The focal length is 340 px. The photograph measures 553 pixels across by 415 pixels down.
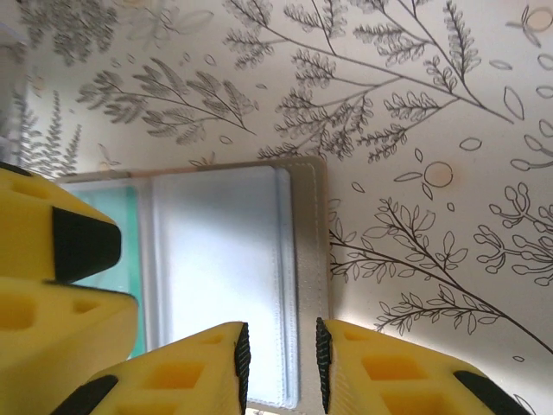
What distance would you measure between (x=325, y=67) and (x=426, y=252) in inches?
3.09

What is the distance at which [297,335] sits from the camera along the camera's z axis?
13.7 centimetres

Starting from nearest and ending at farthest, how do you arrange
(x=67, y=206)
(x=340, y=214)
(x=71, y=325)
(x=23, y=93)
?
1. (x=71, y=325)
2. (x=67, y=206)
3. (x=340, y=214)
4. (x=23, y=93)

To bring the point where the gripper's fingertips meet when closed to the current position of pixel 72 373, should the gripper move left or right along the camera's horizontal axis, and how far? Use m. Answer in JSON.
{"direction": "left", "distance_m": 0.040}

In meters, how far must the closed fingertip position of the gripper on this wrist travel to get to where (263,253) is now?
0.050

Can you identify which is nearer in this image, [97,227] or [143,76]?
[97,227]

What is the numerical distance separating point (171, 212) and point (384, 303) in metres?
0.100

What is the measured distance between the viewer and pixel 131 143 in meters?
0.169

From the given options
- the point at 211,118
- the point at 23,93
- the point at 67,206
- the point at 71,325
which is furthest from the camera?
the point at 23,93

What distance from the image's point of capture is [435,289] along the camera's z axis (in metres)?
0.117

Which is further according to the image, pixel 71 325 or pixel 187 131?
pixel 187 131

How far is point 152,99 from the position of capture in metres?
0.163

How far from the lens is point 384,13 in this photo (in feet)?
0.397

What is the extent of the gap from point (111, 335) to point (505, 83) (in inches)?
5.25

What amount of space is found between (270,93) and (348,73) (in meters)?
0.032

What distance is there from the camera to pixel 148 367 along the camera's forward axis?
0.068m

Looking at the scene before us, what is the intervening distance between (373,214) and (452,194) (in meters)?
0.027

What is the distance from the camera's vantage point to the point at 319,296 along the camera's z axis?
13.3cm

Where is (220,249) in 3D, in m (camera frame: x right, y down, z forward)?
(-0.025, 0.018, 0.146)

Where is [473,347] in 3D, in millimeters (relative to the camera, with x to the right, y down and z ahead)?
(66, 48, 113)

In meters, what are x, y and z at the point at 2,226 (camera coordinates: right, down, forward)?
(-0.078, 0.006, 0.093)

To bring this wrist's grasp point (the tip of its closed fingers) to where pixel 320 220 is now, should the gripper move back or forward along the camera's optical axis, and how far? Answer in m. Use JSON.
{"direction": "forward", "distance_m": 0.039}

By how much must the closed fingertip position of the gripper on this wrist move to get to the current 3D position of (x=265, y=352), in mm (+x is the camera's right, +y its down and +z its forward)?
(-7, 25, 48)

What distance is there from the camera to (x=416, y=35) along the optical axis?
11.7 cm

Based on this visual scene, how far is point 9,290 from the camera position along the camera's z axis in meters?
0.063

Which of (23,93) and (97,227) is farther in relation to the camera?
(23,93)
